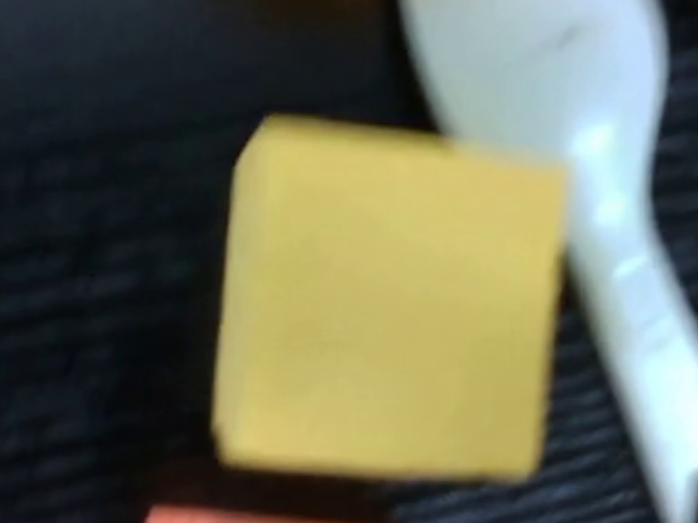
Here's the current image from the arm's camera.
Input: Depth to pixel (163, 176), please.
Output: 0.153 metres.
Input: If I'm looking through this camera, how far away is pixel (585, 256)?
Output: 0.168 metres.
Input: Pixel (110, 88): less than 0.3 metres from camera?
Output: Yes.
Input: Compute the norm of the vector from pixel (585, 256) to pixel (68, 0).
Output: 0.083 metres.
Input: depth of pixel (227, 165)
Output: 0.155 metres.
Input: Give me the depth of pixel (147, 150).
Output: 0.153 metres.
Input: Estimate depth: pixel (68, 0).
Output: 0.151 metres.
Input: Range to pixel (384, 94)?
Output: 0.160 metres.
